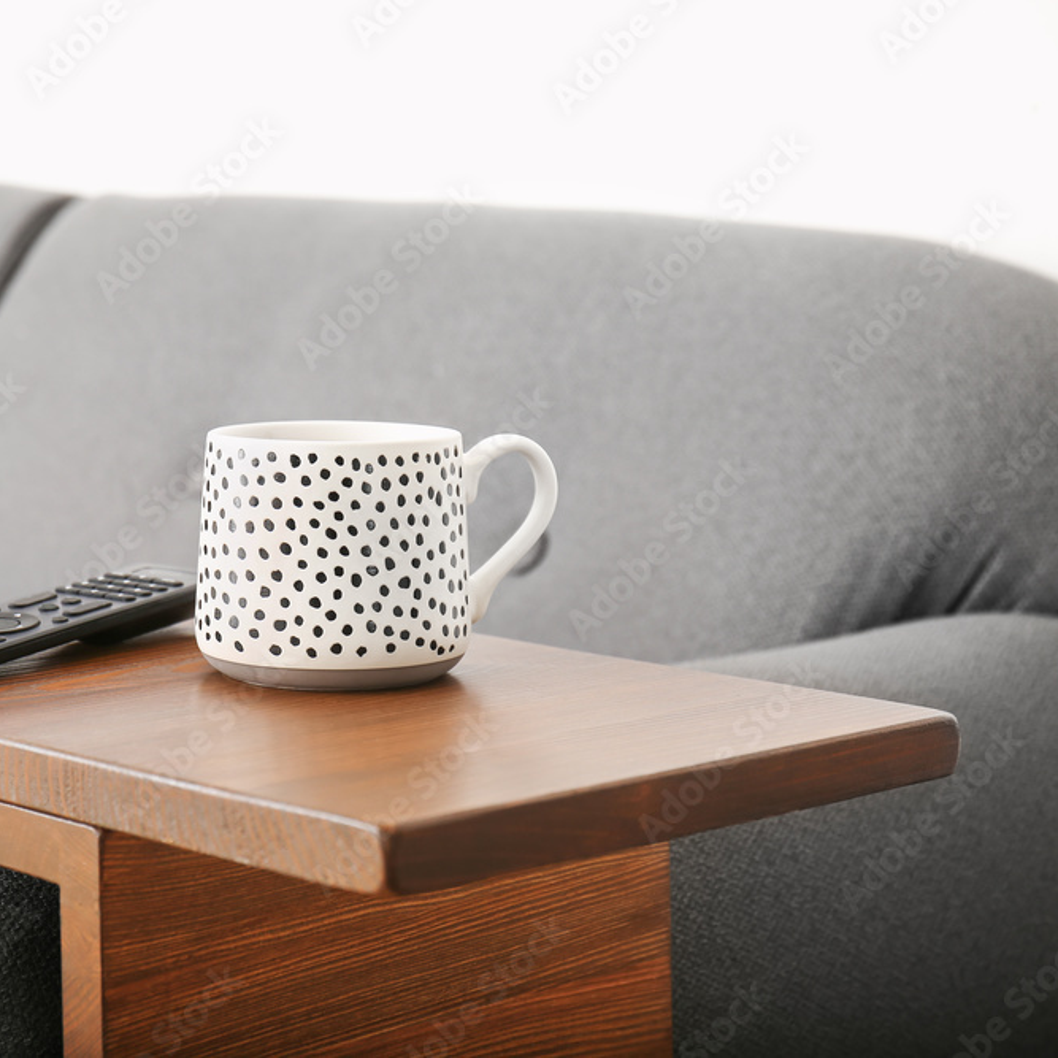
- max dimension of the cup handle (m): 0.069
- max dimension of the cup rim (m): 0.091
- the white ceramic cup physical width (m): 0.126
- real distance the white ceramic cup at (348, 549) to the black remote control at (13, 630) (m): 0.138
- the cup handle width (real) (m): 0.031
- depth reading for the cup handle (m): 0.886
